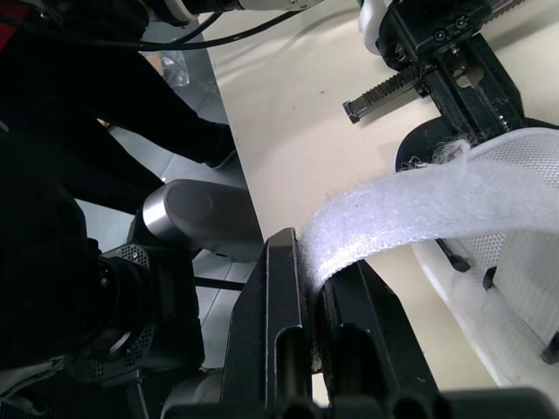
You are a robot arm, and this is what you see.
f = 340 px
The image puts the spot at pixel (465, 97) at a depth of 15.8 centimeters.
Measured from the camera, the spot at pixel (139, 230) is 38.4 centimeters away.
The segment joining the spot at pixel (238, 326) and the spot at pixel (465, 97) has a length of 15.3 centimeters.
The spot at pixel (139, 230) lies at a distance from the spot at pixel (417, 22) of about 33.7 centimeters.
